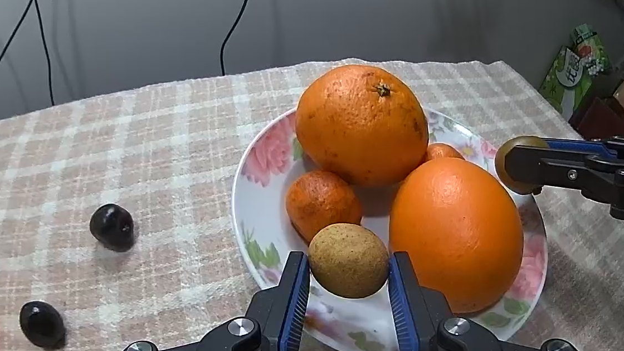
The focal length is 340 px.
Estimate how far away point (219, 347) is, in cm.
6.9
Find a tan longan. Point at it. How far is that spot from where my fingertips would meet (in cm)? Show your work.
Where the fingertips would meet: at (348, 264), depth ≈ 13.1 cm
Tan longan: at (349, 260), depth ≈ 10.9 cm
Ahead = object depth - fingertip depth = 10.9 - 13.1 = -2.2 cm
Right of the fingertips ≈ 0.0 cm
Down from the fingertips ≈ -0.7 cm
Straight-line distance = √(ahead² + right² + down²) = √((-2.2)² + 0.0² + (-0.7)²) = 2.3 cm
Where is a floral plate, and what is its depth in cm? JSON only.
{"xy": [266, 194], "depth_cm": 17.3}
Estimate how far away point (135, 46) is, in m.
0.352
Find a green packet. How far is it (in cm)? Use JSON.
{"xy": [575, 71], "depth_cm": 63.1}
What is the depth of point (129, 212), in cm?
17.3
